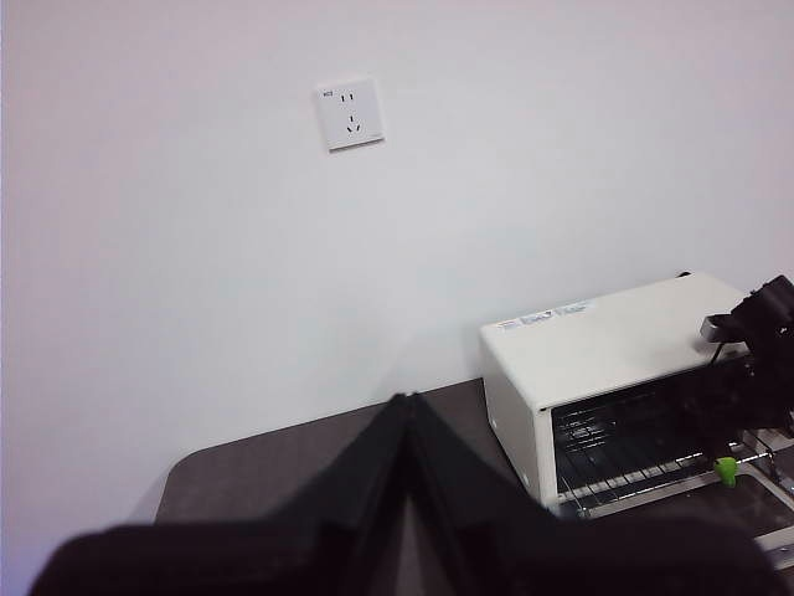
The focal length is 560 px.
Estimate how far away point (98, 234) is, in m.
0.829
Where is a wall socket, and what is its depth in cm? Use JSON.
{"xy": [349, 106], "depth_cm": 82.6}
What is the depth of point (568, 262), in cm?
100.5
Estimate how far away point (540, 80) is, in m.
0.868
